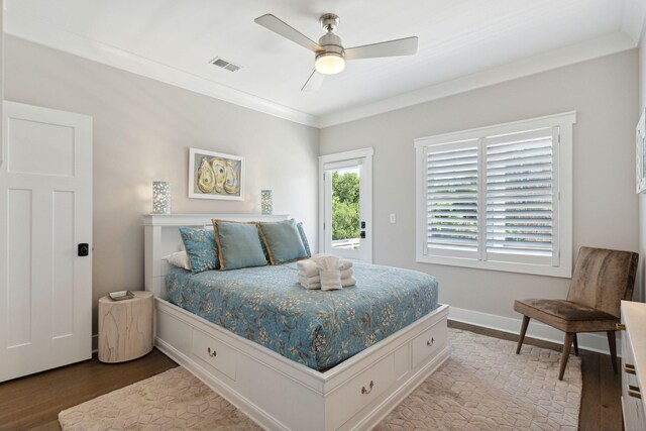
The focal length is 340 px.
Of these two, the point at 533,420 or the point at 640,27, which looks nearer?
the point at 533,420

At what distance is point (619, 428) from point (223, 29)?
3.86 meters

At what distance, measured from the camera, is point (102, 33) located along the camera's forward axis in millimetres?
2898

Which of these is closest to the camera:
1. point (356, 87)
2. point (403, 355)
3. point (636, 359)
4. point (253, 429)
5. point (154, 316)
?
point (636, 359)

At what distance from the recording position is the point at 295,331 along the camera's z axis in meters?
1.89

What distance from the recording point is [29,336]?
260 cm

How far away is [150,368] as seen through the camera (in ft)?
8.98

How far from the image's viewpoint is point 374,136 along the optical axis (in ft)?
15.4

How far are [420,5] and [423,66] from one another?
106 cm

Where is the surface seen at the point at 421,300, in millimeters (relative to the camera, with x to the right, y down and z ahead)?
(761, 656, 2645)

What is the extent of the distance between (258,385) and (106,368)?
1.50m

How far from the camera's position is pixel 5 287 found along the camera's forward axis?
2494mm

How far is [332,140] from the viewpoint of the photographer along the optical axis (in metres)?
5.21

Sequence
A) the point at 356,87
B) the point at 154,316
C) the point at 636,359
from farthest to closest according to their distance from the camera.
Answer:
the point at 356,87
the point at 154,316
the point at 636,359

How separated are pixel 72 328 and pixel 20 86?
198cm

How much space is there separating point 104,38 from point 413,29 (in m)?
2.66

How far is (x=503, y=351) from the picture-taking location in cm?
305

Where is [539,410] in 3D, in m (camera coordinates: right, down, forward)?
(1.38, 1.24, 2.18)

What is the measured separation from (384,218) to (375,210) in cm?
17

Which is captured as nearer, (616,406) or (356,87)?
(616,406)

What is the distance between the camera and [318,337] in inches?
71.0

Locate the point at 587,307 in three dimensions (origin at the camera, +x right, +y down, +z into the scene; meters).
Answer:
(2.18, 0.75, 2.81)
